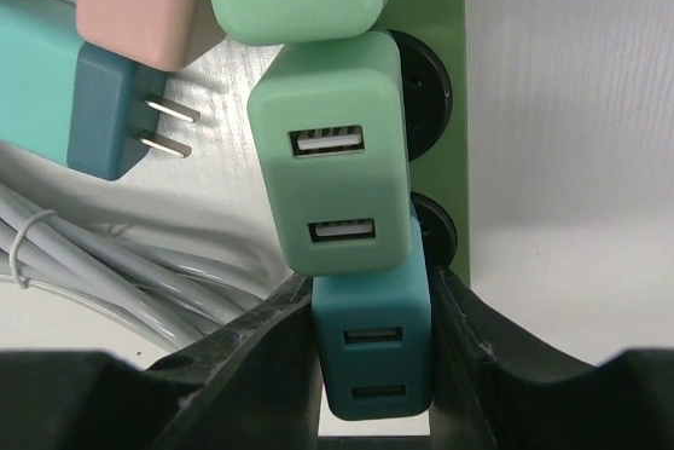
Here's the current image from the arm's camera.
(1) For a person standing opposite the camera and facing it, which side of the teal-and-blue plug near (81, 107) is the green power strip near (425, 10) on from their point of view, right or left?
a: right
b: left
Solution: b: left
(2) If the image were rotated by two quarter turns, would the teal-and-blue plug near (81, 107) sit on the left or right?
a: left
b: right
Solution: b: right
